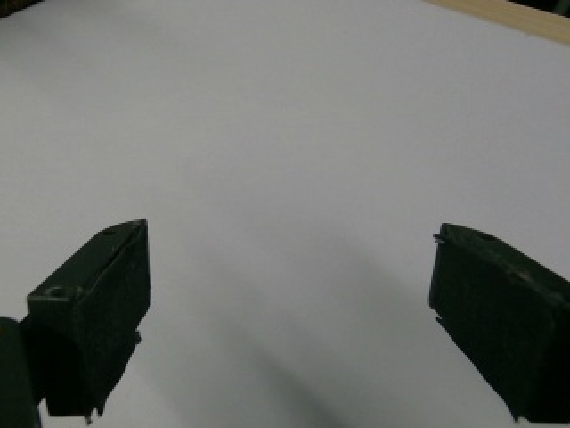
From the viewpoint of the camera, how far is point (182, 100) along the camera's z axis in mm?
256

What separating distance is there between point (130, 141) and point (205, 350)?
139 millimetres

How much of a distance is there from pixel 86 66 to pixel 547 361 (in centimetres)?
31.3

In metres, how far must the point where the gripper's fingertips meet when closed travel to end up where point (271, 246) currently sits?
0.080

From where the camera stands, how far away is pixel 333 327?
170mm

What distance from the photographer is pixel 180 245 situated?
0.625 ft

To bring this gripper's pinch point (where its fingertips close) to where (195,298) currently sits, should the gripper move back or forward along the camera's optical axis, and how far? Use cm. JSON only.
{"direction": "forward", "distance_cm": 6.2}

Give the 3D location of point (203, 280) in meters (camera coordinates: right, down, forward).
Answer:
(-0.038, 0.031, 0.180)

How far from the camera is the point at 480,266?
0.265 ft

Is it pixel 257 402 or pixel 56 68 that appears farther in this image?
pixel 56 68

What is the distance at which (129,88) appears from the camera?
0.263 metres

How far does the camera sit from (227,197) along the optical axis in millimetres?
210

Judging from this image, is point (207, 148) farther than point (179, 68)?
No

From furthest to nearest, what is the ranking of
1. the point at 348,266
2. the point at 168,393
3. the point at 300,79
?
the point at 300,79
the point at 348,266
the point at 168,393

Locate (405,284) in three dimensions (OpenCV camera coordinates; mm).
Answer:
(55, 32, 184)

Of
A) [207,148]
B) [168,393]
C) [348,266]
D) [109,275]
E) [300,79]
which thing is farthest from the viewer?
[300,79]

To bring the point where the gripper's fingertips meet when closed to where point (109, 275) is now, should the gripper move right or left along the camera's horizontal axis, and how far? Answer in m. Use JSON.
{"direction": "left", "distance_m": 0.032}

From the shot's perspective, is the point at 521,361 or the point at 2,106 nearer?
the point at 521,361

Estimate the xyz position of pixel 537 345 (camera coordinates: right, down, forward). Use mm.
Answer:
(42, 22, 69)

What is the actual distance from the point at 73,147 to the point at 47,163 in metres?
0.018

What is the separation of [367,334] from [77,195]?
0.548ft

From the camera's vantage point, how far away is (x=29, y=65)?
276mm

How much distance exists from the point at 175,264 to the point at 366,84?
0.179m

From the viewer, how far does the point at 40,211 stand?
7.83 inches

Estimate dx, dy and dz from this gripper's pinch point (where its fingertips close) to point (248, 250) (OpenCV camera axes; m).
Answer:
(-0.017, 0.012, 0.078)

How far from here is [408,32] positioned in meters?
0.310

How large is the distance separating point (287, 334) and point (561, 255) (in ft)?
0.453
